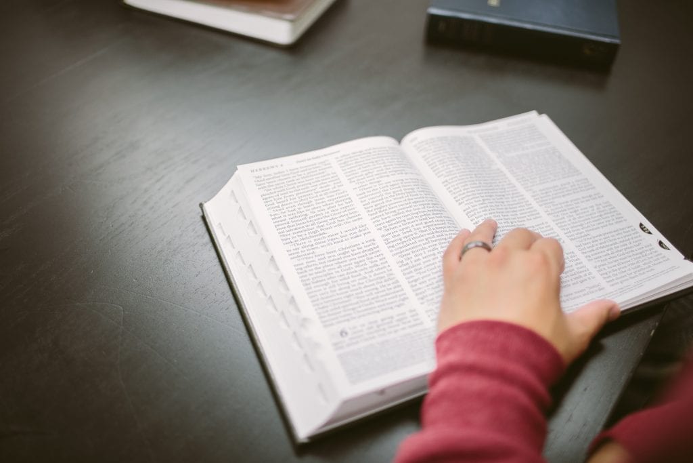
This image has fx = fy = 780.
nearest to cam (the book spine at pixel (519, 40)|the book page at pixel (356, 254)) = book page
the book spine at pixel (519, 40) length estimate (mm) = 204
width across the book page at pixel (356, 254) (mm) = 135
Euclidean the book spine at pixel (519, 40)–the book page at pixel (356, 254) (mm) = 373
